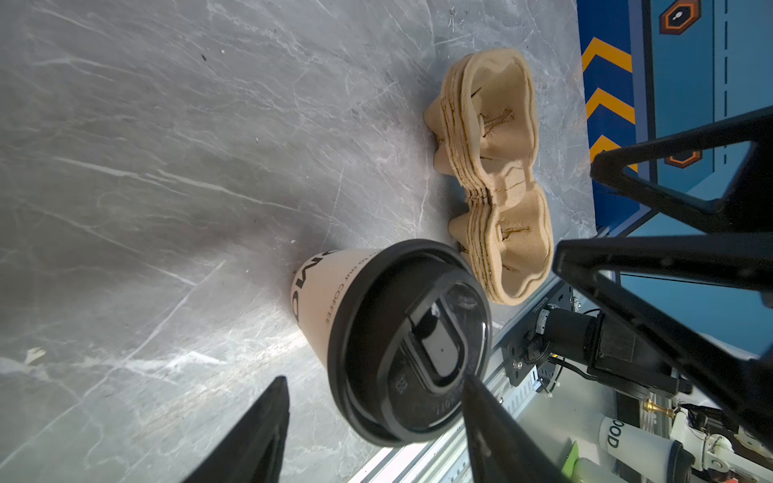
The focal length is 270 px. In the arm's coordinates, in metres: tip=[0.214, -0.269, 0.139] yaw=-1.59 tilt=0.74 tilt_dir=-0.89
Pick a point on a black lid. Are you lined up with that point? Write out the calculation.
Black lid: pixel (409, 334)
Spot straight below the gripper: (366, 381)
Offset right in the image ≈ 0.016 m
Offset up in the image ≈ 0.014 m
Image right, in the arm's axes = (cos(yaw), sin(yaw)) = (cos(-1.59), sin(-1.59)) = (-0.019, -1.000)
Image up, in the arm's axes = (-sin(yaw), cos(yaw)) = (1.000, -0.019)
Move = offset right · image right + offset up · image up = 0.016 · (-0.019, -1.000) + 0.014 · (1.000, -0.019) = (0.014, -0.016) m
Target = tip + move = (0.214, -0.269) + (0.014, -0.016) = (0.228, -0.285) m
Distance to move = √(0.014² + (-0.016)²) = 0.021 m
Lined up (within 0.02 m)? 0.021 ≥ 0.02, so no
